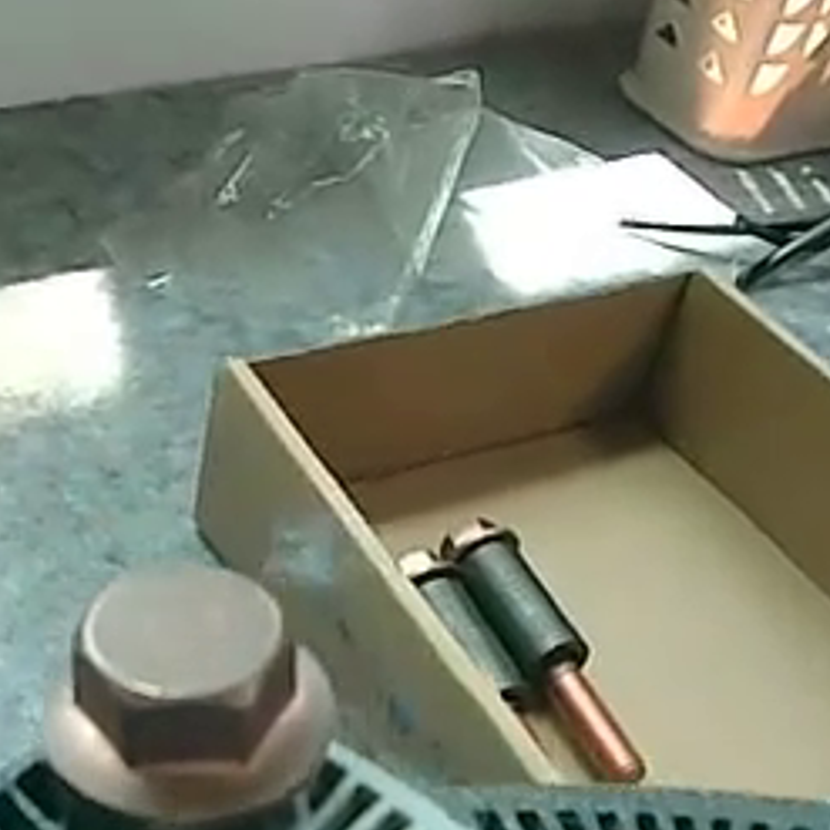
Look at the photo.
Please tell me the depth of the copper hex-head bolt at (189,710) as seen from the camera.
Approximately 10.6 centimetres.
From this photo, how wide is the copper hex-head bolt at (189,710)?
Something like 2.0 centimetres.
